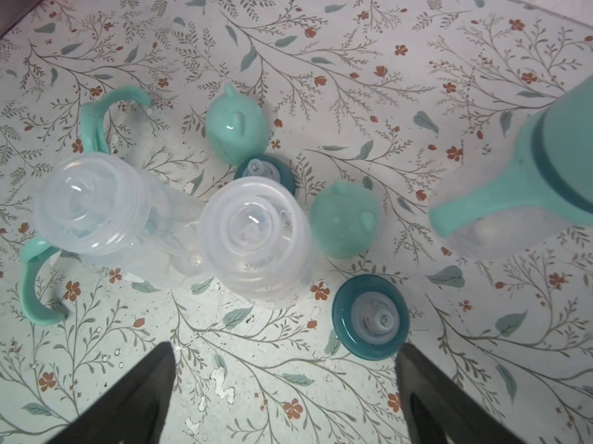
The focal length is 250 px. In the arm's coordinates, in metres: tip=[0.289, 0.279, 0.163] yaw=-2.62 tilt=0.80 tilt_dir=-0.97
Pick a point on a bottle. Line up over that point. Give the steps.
Bottle: at (109, 215)
Where the gripper would land: (300, 330)
Gap right in the picture ≈ -0.091 m
Gap up in the picture ≈ 0.058 m
Picture right, in the arm's axes = (cos(yaw), sin(yaw)) = (cos(-2.62), sin(-2.62)) = (-0.867, -0.498)
Picture up, in the arm's axes = (-sin(yaw), cos(yaw)) = (0.498, -0.867)
Move = gap right · picture right + gap up · picture up = -0.091 · (-0.867, -0.498) + 0.058 · (0.498, -0.867) = (0.108, -0.005) m
Goal = tip + move = (0.289, 0.279) + (0.108, -0.005) = (0.397, 0.274) m
Length of the move = √(0.108² + (-0.005)²) = 0.108 m
Lined up to begin with (within 0.02 m)? 0.108 ≥ 0.02, so no
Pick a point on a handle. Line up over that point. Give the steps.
Handle: at (37, 250)
Where the gripper would land: (300, 330)
Gap right in the picture ≈ -0.217 m
Gap up in the picture ≈ 0.059 m
Picture right, in the arm's axes = (cos(yaw), sin(yaw)) = (cos(-2.62), sin(-2.62)) = (-0.867, -0.498)
Picture up, in the arm's axes = (-sin(yaw), cos(yaw)) = (0.498, -0.867)
Move = gap right · picture right + gap up · picture up = -0.217 · (-0.867, -0.498) + 0.059 · (0.498, -0.867) = (0.218, 0.057) m
Goal = tip + move = (0.289, 0.279) + (0.218, 0.057) = (0.507, 0.336) m
Length of the move = √(0.218² + 0.057²) = 0.225 m
Lined up to begin with (within 0.02 m)? 0.225 ≥ 0.02, so no
